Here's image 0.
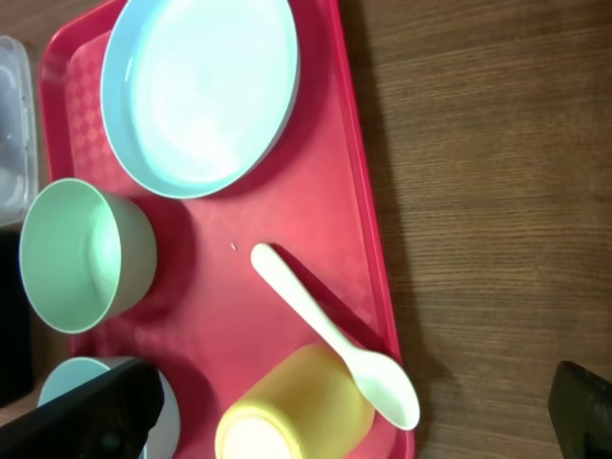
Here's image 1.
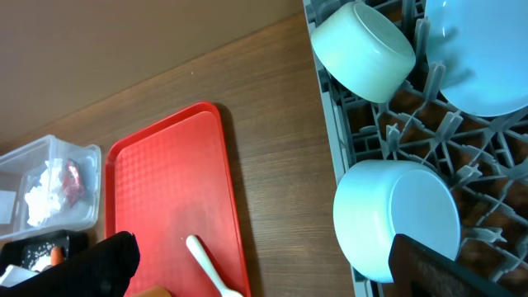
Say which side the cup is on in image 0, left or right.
left

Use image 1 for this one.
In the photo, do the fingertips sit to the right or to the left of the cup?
left

